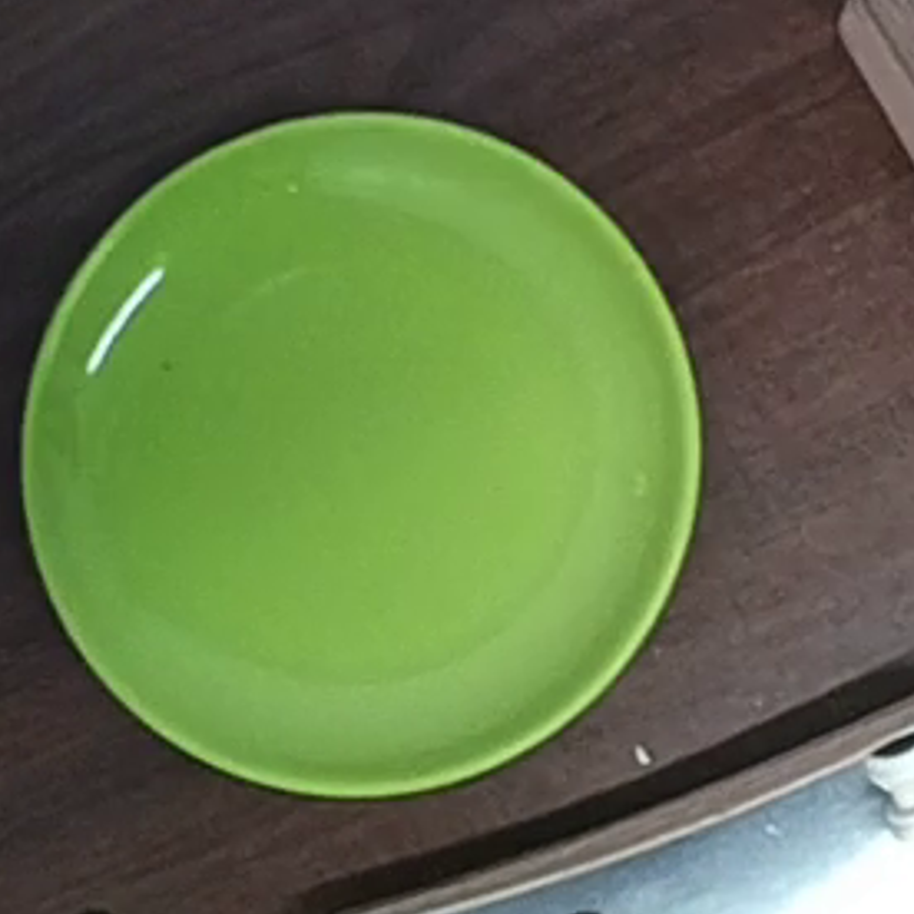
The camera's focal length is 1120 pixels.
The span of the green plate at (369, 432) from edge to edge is 15.0 cm.
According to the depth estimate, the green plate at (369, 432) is 25.2 cm from the camera.
